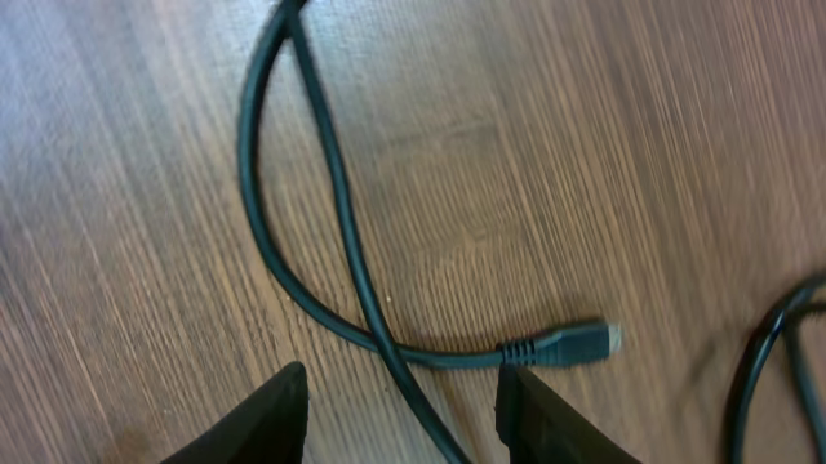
[request] How far back from the lens is the small connector, in cm? No need to be exact.
[reply] 15cm.
